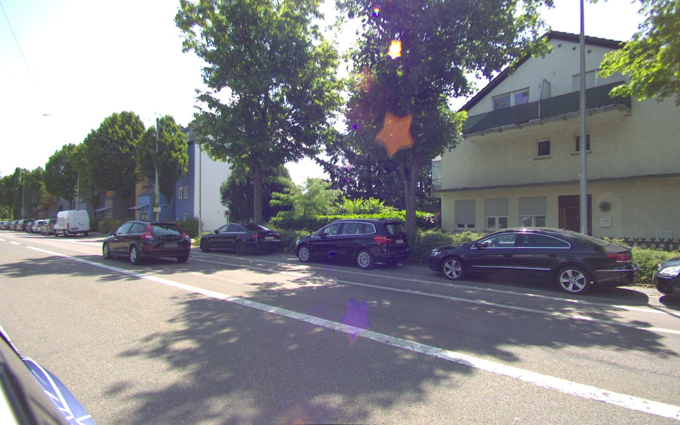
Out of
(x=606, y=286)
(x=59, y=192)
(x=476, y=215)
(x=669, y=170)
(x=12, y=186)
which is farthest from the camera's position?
(x=12, y=186)

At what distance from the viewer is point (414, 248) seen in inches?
511

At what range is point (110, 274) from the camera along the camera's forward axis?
30.4ft

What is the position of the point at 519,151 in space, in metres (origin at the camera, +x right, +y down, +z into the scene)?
(9.40, -2.95, 18.02)

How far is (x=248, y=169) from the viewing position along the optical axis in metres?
23.8

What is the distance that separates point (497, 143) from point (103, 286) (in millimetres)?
18417

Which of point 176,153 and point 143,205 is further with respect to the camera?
point 143,205

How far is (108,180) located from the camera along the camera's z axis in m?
37.9

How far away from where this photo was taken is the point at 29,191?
212ft

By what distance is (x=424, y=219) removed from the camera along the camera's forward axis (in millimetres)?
19588

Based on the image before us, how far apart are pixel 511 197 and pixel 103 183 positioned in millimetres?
39428

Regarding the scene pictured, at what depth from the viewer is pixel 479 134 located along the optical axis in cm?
1831

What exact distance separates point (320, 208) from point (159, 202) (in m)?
20.9

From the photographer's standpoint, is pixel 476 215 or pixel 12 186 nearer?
pixel 476 215

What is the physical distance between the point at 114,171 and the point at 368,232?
118 feet

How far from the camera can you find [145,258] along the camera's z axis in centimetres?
1063

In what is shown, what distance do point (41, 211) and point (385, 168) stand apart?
232 feet

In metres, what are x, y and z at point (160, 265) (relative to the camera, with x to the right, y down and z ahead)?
(-5.47, 1.65, 11.11)

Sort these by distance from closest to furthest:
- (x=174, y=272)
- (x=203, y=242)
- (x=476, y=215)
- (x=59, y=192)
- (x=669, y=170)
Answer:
(x=174, y=272)
(x=203, y=242)
(x=669, y=170)
(x=476, y=215)
(x=59, y=192)

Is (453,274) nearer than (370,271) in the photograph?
Yes

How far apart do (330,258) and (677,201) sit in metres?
13.5

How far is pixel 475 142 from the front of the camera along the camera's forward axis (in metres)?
19.7

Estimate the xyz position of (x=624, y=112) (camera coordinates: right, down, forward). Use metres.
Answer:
(11.95, -3.94, 14.56)
